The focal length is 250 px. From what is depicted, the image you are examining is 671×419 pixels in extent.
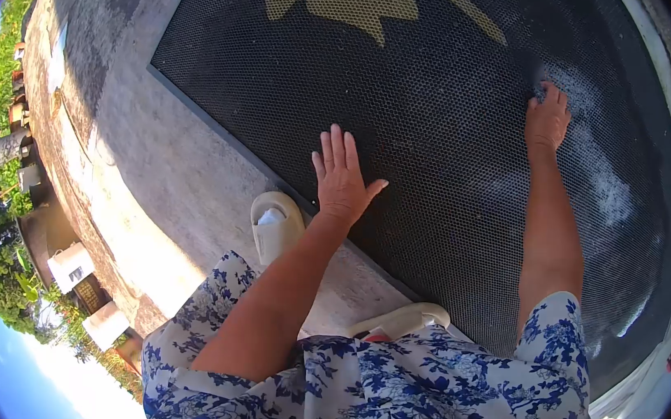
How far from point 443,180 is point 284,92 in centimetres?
35.2

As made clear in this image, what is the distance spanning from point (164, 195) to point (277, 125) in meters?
0.469

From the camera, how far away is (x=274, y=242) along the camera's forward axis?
537mm

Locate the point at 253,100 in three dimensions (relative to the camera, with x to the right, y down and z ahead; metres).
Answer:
(-0.171, -0.228, 0.478)

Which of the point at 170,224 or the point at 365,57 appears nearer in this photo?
the point at 365,57

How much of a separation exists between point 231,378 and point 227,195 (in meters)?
0.496

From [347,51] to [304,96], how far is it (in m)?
0.120

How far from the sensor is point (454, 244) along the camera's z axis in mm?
489

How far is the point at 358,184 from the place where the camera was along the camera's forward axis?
41.3 cm

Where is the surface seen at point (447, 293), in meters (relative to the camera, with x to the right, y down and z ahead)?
(0.267, 0.199, 0.541)

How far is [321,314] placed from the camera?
0.685 meters

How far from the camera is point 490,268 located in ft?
1.587

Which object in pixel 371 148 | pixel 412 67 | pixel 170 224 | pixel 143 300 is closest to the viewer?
pixel 412 67

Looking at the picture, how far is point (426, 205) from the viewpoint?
1.558ft

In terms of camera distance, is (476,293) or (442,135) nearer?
(442,135)

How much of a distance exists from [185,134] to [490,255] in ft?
2.605

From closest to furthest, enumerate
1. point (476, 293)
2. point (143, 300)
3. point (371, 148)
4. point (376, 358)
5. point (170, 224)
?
1. point (376, 358)
2. point (371, 148)
3. point (476, 293)
4. point (170, 224)
5. point (143, 300)

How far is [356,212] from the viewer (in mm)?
415

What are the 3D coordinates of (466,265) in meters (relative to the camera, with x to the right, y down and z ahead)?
(0.290, 0.124, 0.499)

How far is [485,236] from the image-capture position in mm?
465

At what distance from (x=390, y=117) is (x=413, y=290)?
39.1 cm

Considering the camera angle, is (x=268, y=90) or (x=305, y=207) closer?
(x=268, y=90)

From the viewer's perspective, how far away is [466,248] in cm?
48.5
